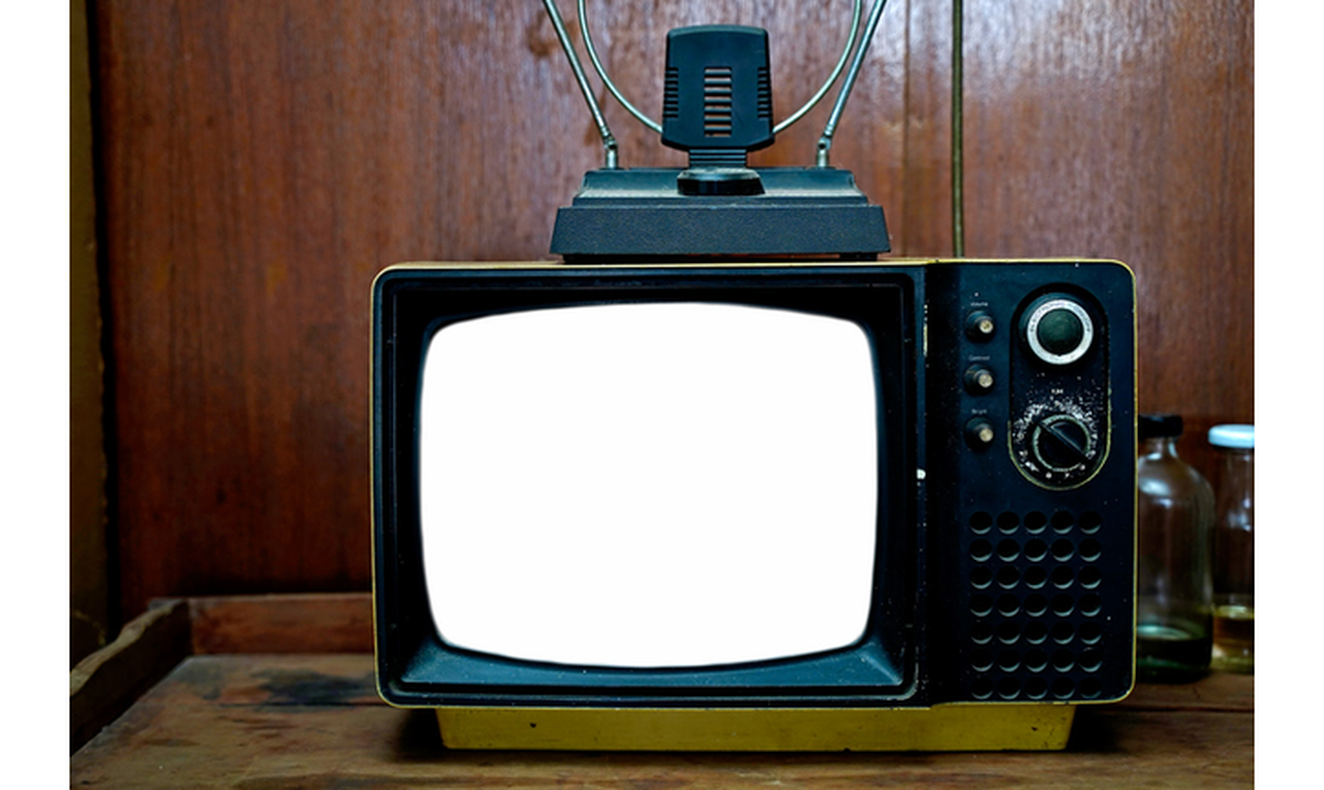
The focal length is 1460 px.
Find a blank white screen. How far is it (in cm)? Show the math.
Position in the image: (650, 483)
Opposite edges: (423, 487), (876, 483)
Apparent span = √((876 - 423)² + (487 - 483)²) = 453 px
Physical span ≈ 24.6 cm
Depth = focal length × physical span / apparent span = 1460 × 24.6 / 453 = 79.3 cm
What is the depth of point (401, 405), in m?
0.79
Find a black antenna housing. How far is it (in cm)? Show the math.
Position in the image: (717, 172)
Opposite edges: (589, 172), (882, 209)
Apparent span = √((882 - 589)² + (209 - 172)²) = 295 px
Physical span ≈ 16.1 cm
Depth = focal length × physical span / apparent span = 1460 × 16.1 / 295 = 79.7 cm
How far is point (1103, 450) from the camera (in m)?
0.78
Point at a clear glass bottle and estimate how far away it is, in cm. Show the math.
Position in the image: (1171, 558)
Opposite edges: (1165, 416), (1176, 681)
Apparent span = √((1176 - 1165)² + (681 - 416)²) = 265 px
Physical span ≈ 17.5 cm
Depth = focal length × physical span / apparent span = 1460 × 17.5 / 265 = 96.4 cm
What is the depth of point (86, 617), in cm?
102.7
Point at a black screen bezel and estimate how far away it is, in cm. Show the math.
Position in the image: (642, 688)
Opposite edges: (373, 491), (911, 491)
Apparent span = 911 - 373 = 538 px
Physical span ≈ 29.0 cm
Depth = focal length × physical span / apparent span = 1460 × 29.0 / 538 = 78.7 cm
